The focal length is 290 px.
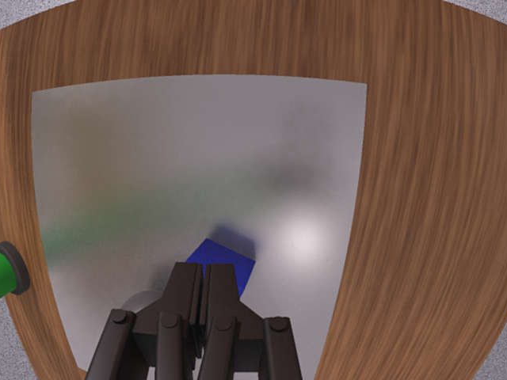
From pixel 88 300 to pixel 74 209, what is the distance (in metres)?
0.126

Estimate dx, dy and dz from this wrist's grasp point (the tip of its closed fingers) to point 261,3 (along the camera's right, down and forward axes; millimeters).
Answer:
(25, -192, 105)

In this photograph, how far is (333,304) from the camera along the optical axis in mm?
250

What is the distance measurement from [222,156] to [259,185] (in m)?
0.039

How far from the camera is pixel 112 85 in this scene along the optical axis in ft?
0.800

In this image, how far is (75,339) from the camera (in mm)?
341

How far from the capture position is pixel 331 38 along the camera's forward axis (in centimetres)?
20.3

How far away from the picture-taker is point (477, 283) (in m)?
0.219

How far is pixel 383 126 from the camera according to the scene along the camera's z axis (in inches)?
8.29

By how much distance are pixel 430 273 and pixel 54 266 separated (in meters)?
0.444

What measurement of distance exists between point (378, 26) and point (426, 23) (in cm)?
4.6

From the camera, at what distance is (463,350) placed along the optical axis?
0.773 ft

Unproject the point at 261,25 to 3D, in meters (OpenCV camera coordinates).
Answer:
(0.007, -0.136, 0.210)

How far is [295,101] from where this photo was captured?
21.9 cm

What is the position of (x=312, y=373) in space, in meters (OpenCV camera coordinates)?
(0.068, 0.206, 0.273)

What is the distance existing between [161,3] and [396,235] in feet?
0.980

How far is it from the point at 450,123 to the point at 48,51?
0.426m

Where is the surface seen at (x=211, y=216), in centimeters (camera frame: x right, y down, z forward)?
(-3.8, 2.4, 25.3)

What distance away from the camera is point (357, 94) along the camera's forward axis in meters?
0.209
